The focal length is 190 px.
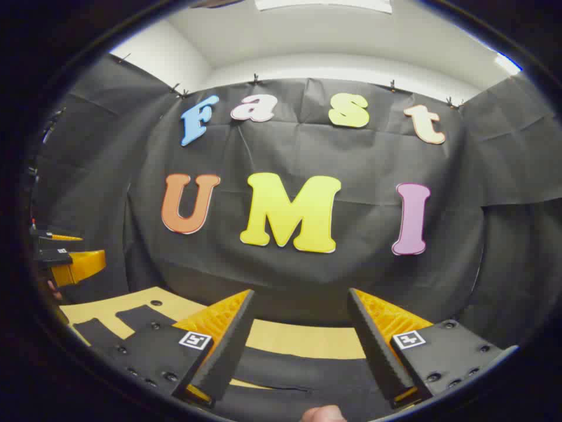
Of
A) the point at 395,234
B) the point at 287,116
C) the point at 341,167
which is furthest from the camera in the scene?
the point at 287,116

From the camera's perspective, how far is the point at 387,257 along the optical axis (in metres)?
0.581

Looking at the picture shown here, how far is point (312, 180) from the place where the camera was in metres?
0.678

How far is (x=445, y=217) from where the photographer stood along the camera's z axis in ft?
1.861

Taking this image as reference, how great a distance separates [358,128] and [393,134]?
0.166m

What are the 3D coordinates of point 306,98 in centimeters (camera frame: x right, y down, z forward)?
(10.7, -62.9, 76.6)

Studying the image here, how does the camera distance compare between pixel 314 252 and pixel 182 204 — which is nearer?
pixel 314 252

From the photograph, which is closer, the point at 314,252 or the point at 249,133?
the point at 314,252

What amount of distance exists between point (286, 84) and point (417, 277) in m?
1.228

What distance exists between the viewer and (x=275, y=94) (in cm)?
79.9

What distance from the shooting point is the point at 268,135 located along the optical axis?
73.6 cm

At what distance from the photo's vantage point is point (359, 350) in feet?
1.349

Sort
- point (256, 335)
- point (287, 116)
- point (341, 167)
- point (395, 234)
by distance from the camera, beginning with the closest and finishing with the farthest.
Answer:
point (256, 335)
point (395, 234)
point (341, 167)
point (287, 116)

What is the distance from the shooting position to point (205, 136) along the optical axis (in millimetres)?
775

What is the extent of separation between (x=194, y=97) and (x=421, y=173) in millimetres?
1226

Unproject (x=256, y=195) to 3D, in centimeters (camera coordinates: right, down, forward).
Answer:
(-9.5, -6.6, 70.7)

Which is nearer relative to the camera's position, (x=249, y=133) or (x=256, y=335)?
(x=256, y=335)

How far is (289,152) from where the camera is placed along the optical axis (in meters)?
0.711

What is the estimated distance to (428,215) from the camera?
0.581 metres

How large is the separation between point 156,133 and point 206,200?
508mm

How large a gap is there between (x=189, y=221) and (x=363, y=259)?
2.311 ft

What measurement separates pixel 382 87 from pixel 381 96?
120 mm

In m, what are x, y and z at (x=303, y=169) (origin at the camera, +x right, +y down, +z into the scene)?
(0.083, -0.179, 0.691)
